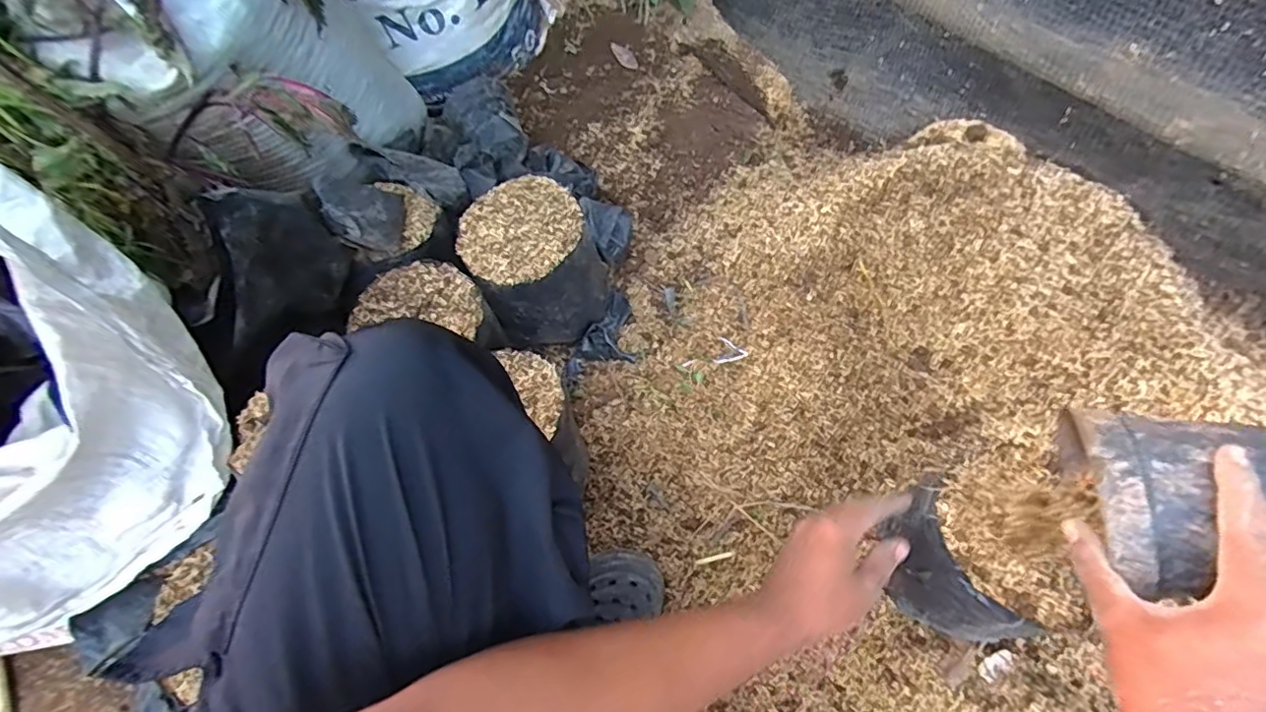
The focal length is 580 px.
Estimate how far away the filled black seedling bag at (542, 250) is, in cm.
73.6
